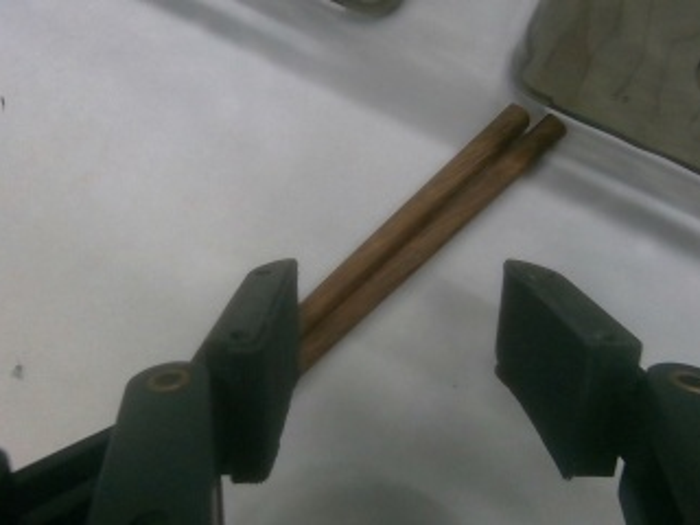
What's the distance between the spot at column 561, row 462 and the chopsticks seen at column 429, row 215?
2.7 inches.
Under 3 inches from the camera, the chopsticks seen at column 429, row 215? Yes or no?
No.
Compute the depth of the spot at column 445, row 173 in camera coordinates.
5.0 inches.
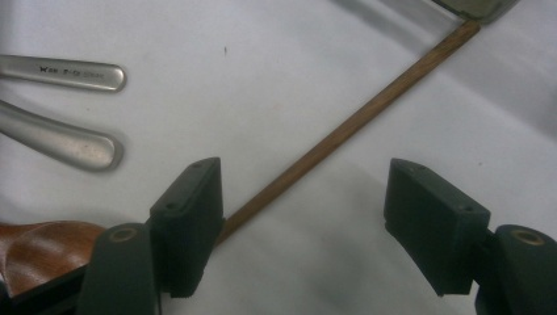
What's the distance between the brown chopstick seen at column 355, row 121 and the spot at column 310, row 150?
0.9 inches.
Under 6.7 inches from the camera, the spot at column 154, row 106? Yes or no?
Yes.
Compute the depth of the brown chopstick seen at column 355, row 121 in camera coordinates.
4.7 inches.
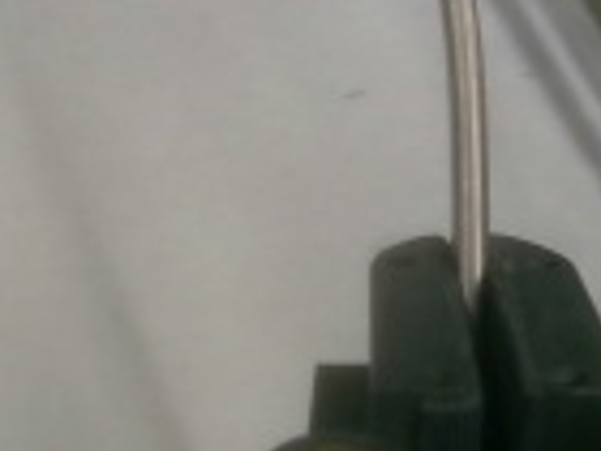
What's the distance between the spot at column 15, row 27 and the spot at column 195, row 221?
2.2 inches.
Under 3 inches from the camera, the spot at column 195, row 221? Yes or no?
No.
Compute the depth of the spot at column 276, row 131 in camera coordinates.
8.0 inches.
